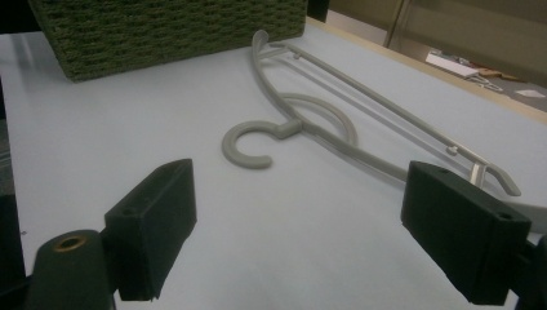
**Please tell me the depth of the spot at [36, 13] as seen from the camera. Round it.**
12 inches.

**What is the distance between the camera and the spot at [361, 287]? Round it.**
7 inches.

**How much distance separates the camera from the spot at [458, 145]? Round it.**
11 inches.

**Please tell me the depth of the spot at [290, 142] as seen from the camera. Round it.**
11 inches.

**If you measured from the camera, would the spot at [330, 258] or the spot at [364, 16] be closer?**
The spot at [330, 258].

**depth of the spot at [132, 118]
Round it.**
11 inches.

